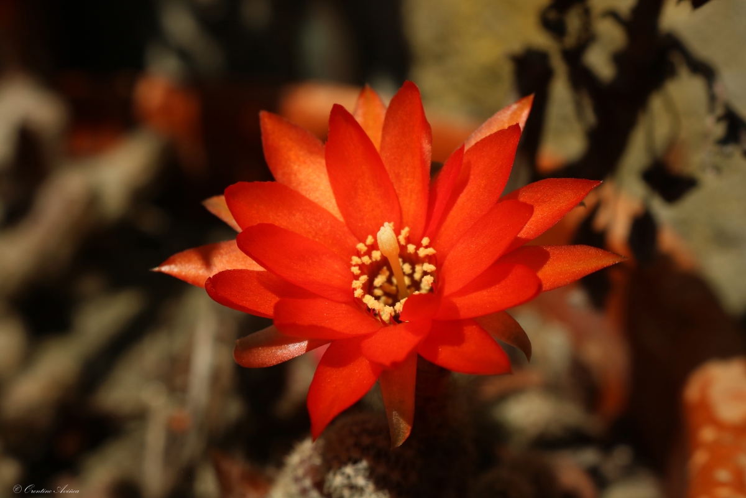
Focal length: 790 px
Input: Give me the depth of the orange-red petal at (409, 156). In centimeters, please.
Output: 8.0
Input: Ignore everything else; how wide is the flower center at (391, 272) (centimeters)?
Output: 0.9
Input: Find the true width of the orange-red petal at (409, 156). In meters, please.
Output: 0.005
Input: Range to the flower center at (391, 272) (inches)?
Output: 3.7
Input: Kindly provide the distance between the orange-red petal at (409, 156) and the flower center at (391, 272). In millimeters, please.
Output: 19
